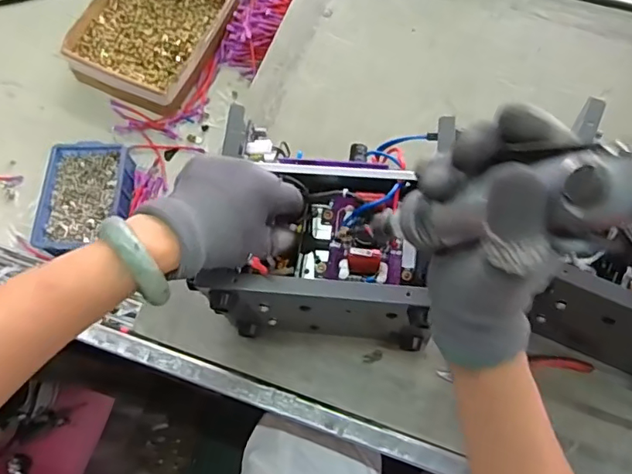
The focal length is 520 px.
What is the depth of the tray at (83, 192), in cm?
68.2
